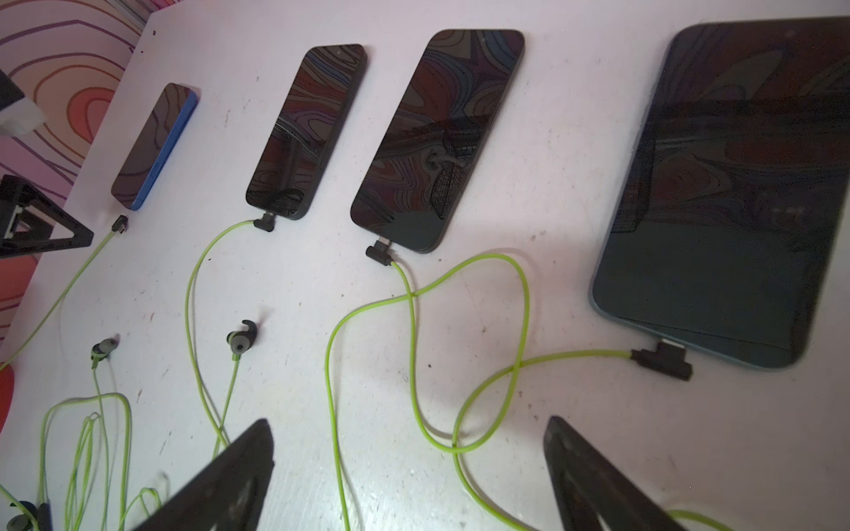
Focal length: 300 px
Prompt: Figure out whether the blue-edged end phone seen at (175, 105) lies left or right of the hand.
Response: Left

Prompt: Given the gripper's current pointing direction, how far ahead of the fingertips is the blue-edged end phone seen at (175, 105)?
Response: Around 32.7 cm

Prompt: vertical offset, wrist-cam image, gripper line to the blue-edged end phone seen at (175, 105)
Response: Up: 8.8 cm

